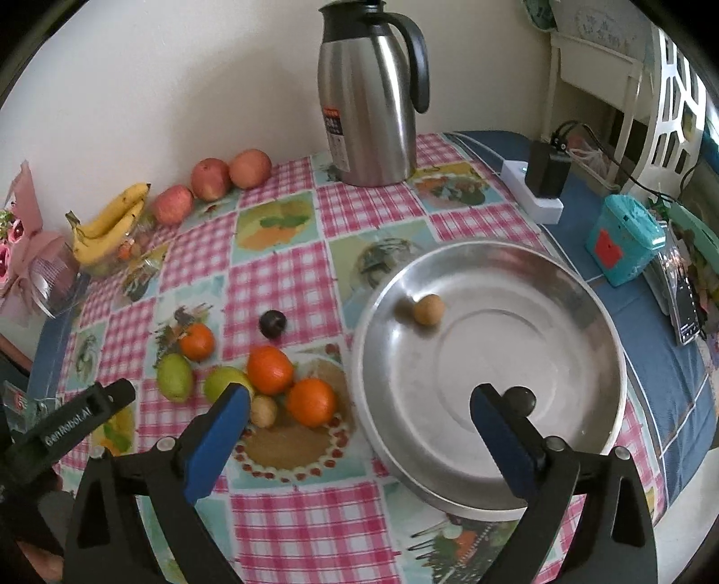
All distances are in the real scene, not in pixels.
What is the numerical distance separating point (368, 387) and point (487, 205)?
276 mm

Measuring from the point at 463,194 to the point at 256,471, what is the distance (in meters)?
0.386

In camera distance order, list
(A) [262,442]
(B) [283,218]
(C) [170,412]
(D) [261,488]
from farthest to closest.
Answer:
(B) [283,218] → (C) [170,412] → (A) [262,442] → (D) [261,488]

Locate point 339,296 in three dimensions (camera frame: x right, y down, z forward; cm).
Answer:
(-1.9, -1.2, 26.5)

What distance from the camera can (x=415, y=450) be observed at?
175mm

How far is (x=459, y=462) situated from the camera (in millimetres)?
169

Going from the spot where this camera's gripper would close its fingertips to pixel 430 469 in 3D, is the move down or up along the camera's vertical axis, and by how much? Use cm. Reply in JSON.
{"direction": "down", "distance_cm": 7.4}

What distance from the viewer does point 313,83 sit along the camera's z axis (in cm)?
34.8

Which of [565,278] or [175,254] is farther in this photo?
[175,254]

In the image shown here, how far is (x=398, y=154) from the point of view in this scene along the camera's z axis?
12.84 inches

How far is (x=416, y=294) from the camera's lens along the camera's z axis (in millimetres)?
240

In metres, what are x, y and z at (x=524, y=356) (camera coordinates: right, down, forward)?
(0.143, 0.041, 0.204)

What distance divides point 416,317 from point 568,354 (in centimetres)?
15.0

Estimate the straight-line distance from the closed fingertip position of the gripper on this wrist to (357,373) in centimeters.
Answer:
5.8

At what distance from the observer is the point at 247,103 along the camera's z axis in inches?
13.60

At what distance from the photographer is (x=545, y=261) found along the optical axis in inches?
8.53

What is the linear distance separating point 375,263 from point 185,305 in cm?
23.4

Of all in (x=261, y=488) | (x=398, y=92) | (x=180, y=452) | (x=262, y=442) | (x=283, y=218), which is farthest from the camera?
(x=283, y=218)

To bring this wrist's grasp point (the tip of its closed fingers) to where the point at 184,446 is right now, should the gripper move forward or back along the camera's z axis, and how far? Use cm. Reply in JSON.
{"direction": "back", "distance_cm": 6.5}

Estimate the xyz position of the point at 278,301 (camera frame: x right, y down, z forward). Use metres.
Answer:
(-0.081, -0.008, 0.272)

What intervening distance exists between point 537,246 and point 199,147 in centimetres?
55.6

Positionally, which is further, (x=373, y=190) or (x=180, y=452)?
(x=373, y=190)

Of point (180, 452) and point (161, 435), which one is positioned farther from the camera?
point (161, 435)

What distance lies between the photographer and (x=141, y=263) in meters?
0.361

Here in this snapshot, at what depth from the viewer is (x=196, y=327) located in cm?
23.7

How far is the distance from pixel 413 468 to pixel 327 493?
6.9cm

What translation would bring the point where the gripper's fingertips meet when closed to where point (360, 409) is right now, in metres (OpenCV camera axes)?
(0.000, 0.029, 0.043)
